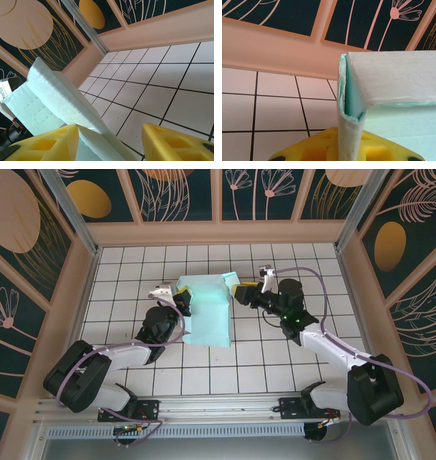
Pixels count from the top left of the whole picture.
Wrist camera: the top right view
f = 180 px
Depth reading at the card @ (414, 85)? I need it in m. Around 0.055 m.
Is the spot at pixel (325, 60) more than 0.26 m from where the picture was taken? Yes.
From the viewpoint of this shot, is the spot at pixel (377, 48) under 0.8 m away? Yes.
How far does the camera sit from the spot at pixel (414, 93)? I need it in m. The spot at pixel (414, 93) sits about 0.051 m away.
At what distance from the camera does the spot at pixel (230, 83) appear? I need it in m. Close to 0.408 m.
